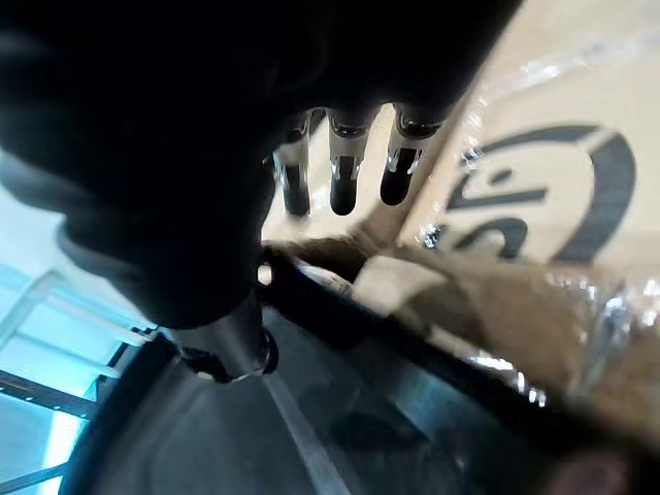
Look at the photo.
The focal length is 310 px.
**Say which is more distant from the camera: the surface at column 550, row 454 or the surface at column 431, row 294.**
The surface at column 431, row 294 lies farther out.

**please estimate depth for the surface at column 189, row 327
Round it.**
Looks like 8 cm.

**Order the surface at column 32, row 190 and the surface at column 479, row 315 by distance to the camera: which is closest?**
The surface at column 32, row 190.

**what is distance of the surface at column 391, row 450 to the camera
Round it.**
Around 10 cm.

